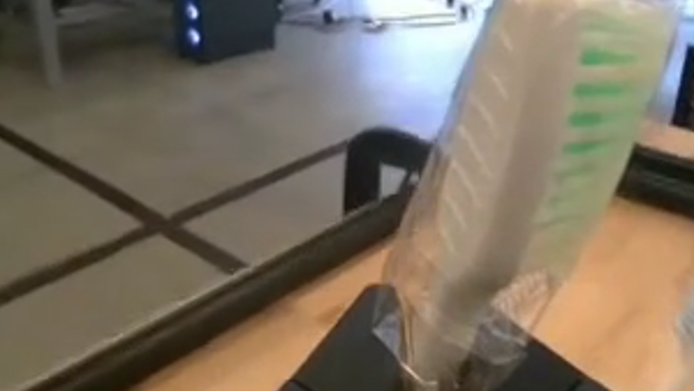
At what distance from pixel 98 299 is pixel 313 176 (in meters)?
0.86

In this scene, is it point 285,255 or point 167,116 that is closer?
point 285,255

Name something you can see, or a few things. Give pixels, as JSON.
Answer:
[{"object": "toothbrush", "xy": [533, 98]}]

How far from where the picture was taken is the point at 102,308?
187.5cm

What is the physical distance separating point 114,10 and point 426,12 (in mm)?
1687

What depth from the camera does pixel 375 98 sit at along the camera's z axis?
124.82 inches

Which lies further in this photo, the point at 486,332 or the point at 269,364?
the point at 269,364

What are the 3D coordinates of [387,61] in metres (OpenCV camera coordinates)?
(0.197, -0.650, 3.618)

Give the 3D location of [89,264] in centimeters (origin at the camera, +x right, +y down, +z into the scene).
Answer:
(-70.6, 19.0, 206.0)

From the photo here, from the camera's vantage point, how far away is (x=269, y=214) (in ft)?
7.57

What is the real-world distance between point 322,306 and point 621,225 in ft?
0.83

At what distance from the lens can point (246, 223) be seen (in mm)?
2250

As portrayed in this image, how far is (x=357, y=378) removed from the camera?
0.245 feet

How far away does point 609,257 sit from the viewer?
54.0cm

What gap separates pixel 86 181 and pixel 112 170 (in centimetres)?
9.8

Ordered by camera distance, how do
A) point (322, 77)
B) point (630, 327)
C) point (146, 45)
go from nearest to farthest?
point (630, 327) < point (322, 77) < point (146, 45)

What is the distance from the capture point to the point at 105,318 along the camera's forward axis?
1847 millimetres

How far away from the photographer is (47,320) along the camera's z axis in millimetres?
1838
